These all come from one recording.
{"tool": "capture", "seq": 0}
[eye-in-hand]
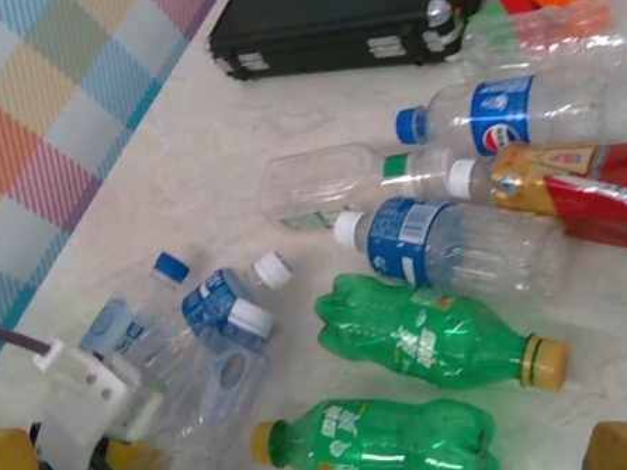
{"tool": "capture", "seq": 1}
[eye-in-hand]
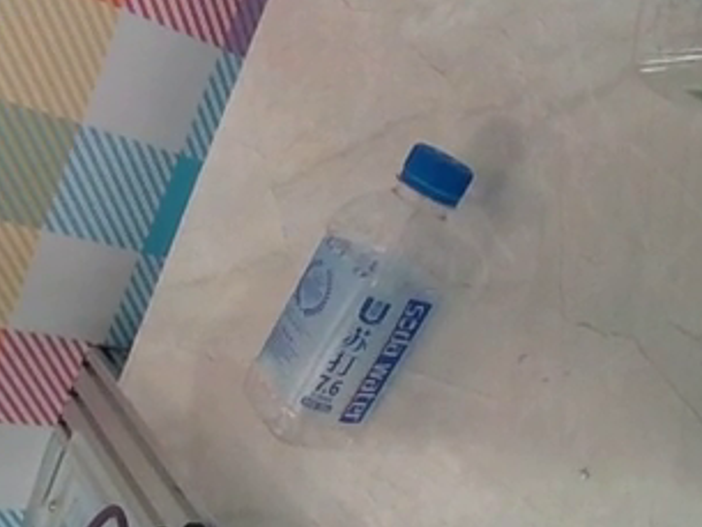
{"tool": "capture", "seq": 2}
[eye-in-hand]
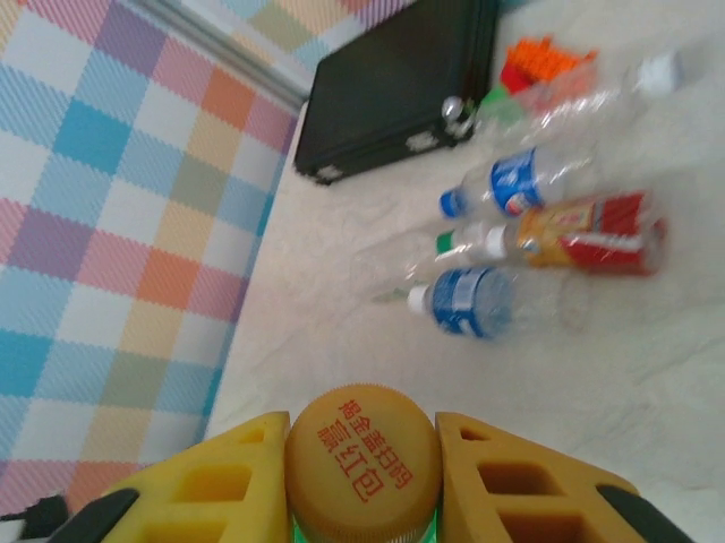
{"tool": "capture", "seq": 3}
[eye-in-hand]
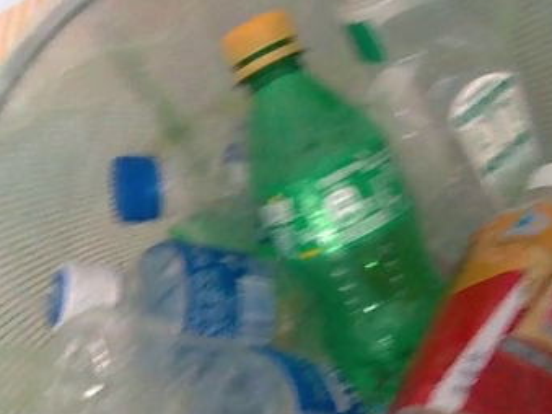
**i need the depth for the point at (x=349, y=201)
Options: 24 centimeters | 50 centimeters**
24 centimeters

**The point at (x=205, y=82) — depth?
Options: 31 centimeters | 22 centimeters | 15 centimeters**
31 centimeters

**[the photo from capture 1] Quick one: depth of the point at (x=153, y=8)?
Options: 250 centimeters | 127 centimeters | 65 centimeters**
65 centimeters

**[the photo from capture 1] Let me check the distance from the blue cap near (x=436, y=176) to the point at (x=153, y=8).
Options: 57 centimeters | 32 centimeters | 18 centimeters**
32 centimeters

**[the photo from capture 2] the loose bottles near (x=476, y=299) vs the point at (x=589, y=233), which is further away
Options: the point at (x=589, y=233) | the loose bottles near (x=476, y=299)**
the loose bottles near (x=476, y=299)

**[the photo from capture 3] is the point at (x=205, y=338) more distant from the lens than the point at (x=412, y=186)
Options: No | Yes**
No

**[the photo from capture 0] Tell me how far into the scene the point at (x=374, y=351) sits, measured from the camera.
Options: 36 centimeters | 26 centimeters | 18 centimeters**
36 centimeters

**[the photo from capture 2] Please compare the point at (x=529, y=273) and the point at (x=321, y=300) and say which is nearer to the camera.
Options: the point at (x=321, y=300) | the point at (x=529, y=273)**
the point at (x=529, y=273)

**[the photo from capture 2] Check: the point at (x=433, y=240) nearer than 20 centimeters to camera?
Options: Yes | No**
No

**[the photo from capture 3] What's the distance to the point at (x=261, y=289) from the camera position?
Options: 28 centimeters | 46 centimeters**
28 centimeters

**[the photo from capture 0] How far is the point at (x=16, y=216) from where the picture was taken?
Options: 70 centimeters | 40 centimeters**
70 centimeters

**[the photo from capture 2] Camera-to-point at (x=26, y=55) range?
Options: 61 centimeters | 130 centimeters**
61 centimeters

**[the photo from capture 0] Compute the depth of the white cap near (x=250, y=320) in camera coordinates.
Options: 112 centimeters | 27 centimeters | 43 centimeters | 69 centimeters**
43 centimeters

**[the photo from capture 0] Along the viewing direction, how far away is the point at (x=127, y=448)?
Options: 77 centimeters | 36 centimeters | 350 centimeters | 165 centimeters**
36 centimeters

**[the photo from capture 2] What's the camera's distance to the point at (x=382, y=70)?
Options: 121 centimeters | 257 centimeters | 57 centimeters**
57 centimeters

